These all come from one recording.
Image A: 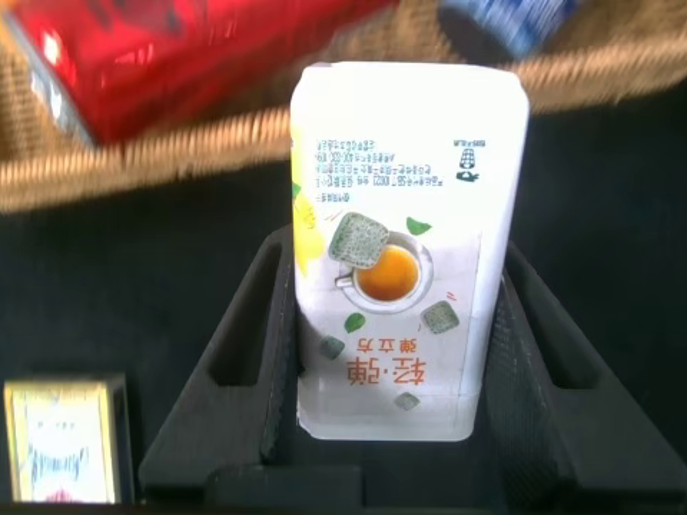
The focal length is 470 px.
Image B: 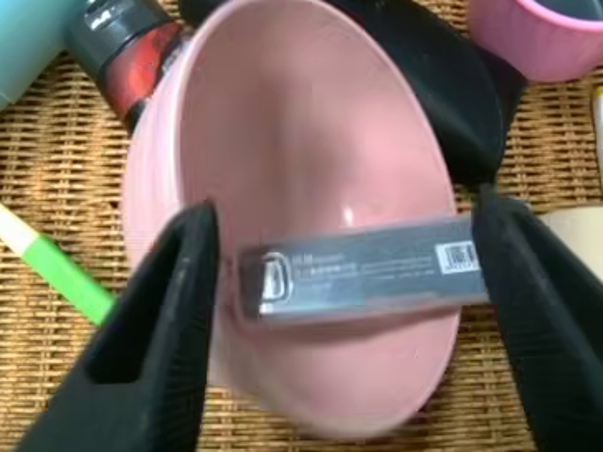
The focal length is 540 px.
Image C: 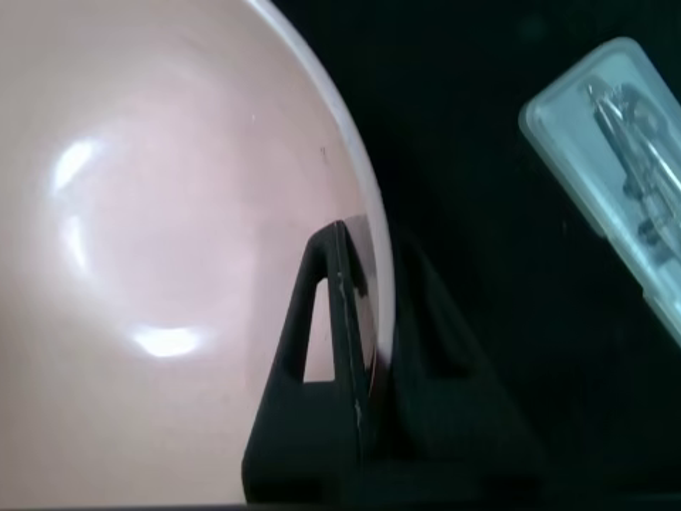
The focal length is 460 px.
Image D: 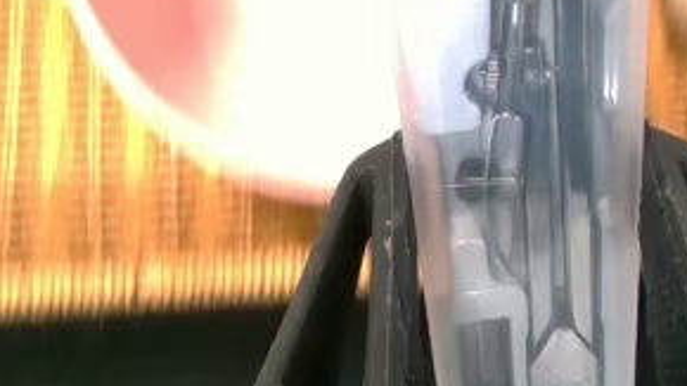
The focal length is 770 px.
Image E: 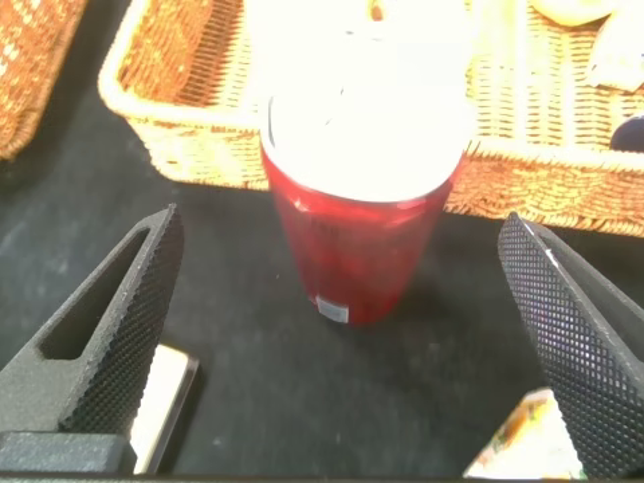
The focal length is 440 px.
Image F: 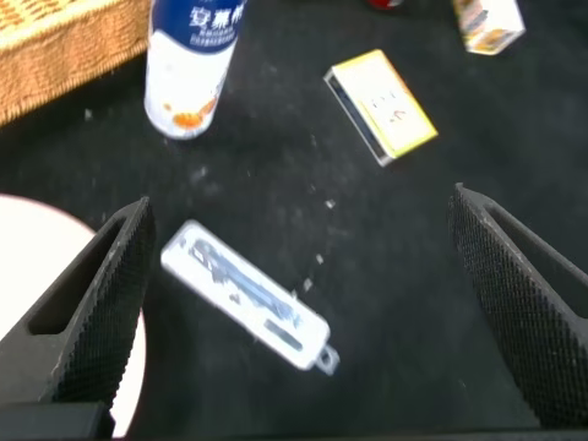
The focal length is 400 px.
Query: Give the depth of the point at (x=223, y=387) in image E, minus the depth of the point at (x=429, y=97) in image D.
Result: 4.7 inches
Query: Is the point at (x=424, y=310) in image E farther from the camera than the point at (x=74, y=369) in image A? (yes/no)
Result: No
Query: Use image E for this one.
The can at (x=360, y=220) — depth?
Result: Around 5.0 inches
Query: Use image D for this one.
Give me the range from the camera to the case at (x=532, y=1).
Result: Around 3.9 inches
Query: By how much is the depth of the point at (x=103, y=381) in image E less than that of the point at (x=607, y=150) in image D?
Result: 1.1 inches
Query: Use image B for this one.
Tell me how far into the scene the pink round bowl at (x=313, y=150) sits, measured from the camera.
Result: Around 8.9 inches
